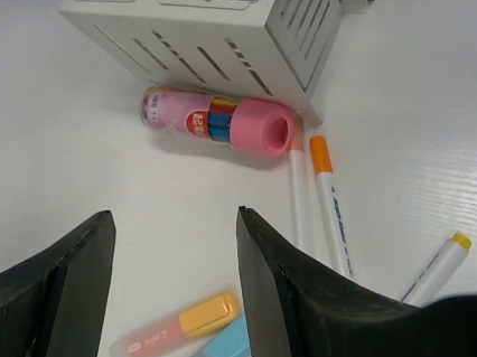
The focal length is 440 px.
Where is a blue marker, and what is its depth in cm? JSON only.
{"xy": [228, 348], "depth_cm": 30.7}
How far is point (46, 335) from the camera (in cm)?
7.9
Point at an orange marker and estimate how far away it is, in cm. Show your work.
Pixel: (208, 316)
Endpoints: (168, 316), (181, 345)
Span in the image = sqrt((181 - 168)**2 + (345 - 316)**2) = 32 px
Physical span ~ 2.4 cm
Distance from the camera = focal length * physical span / span in the image = 440 * 2.4 / 32 = 33.0 cm
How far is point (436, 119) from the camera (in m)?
0.299
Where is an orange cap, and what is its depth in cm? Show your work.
Pixel: (318, 144)
Endpoints: (316, 137), (324, 172)
Span in the image = sqrt((324 - 316)**2 + (172 - 137)**2) = 36 px
Physical span ~ 2.8 cm
Distance from the camera = focal length * physical span / span in the image = 440 * 2.8 / 36 = 34.2 cm
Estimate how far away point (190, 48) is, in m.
0.304
